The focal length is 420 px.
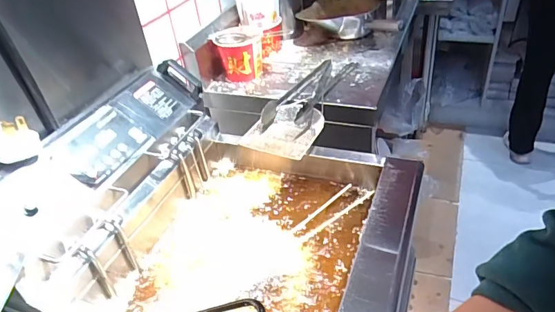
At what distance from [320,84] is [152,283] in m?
0.587

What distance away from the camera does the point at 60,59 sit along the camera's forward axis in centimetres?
89.7

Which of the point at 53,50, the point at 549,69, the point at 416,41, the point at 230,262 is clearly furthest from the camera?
the point at 416,41

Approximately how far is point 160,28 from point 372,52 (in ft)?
1.910

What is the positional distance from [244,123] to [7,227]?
2.145 ft

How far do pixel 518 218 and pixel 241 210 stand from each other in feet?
4.537

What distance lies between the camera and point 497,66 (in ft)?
6.606

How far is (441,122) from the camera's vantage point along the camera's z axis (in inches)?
83.63

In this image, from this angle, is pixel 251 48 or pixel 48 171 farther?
pixel 251 48

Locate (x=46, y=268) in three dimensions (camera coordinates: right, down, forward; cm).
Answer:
(-32.8, 16.0, 61.3)

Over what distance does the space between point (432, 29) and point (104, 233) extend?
1.710 metres

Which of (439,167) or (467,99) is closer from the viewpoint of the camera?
(439,167)

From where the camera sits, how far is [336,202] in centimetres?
84.9

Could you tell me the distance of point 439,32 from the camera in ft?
6.358

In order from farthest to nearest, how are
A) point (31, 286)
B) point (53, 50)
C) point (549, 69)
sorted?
point (549, 69) → point (53, 50) → point (31, 286)

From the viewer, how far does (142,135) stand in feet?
2.552

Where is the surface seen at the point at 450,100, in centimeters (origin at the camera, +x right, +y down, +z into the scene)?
(86.9, -27.8, 208.0)

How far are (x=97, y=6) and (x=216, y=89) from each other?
0.360 m

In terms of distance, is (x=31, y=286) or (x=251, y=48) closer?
(x=31, y=286)

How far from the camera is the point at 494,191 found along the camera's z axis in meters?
1.820

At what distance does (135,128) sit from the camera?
772mm

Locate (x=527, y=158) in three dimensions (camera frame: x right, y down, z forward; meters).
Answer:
(1.138, 0.012, 1.878)

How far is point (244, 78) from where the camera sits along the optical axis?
1.128 metres
